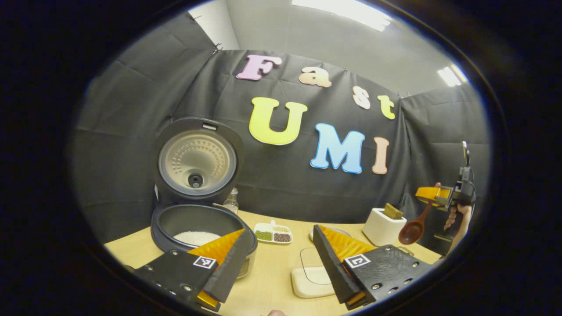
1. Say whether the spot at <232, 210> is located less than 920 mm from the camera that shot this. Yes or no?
Yes
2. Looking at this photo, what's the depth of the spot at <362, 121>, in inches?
35.7 in from the camera.
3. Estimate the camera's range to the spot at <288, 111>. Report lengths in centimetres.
The camera is 87.2 cm from the spot at <288, 111>.
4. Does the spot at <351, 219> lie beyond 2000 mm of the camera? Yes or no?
No
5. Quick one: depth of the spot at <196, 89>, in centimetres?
It's about 76.8 cm away.
